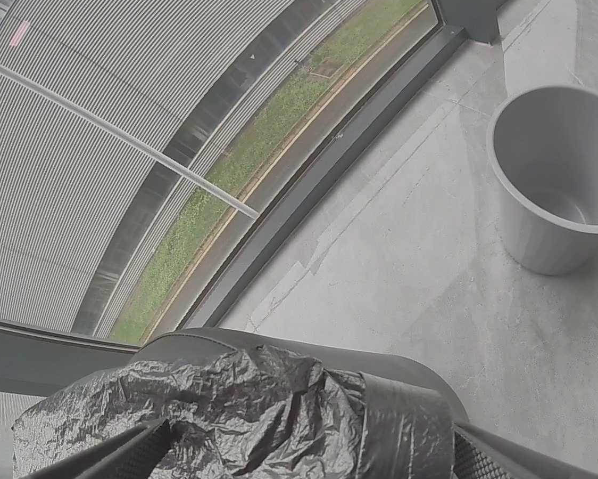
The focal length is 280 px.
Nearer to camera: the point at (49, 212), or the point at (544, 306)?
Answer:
The point at (544, 306) is nearer.
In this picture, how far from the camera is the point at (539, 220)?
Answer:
I'd estimate 24.8 cm.
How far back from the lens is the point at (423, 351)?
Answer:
Close to 45.3 cm.
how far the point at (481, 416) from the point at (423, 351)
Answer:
Around 15.7 cm.
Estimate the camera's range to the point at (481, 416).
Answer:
35.1 cm or so.
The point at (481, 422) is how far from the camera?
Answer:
The camera is 34.7 cm from the point at (481, 422).
